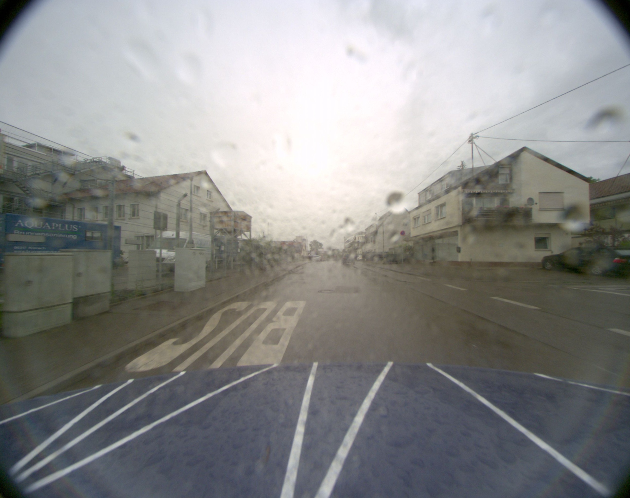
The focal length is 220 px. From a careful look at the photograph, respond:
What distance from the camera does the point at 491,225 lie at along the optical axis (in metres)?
17.5

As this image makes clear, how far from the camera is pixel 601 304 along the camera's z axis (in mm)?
7031

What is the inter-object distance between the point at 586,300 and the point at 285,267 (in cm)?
1913

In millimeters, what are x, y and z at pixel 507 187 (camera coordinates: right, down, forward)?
(15608, -5261, 18091)

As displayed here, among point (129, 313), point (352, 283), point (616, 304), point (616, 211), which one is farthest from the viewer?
point (616, 211)

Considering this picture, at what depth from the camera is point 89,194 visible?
78.1ft

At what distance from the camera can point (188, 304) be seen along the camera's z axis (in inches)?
259

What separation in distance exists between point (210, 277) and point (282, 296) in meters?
4.32

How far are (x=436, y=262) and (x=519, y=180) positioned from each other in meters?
9.22

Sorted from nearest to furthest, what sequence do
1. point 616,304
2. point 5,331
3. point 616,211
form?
point 5,331
point 616,304
point 616,211

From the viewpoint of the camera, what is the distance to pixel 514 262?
59.6ft

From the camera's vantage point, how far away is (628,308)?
21.7 ft

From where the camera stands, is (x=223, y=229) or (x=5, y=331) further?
(x=223, y=229)

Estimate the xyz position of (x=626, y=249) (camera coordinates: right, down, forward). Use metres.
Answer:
(18.83, -0.13, 13.41)

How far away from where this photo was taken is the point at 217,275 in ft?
36.3

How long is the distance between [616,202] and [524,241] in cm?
1025

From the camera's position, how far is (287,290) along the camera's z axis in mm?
9657

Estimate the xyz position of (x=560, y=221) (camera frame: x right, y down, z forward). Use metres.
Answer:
(18.87, -2.32, 17.10)

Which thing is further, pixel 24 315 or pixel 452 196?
pixel 452 196

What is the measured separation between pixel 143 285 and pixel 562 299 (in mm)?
14250

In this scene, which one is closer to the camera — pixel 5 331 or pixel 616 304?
pixel 5 331

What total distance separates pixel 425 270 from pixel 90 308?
19.4 metres

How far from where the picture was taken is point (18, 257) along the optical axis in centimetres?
1054
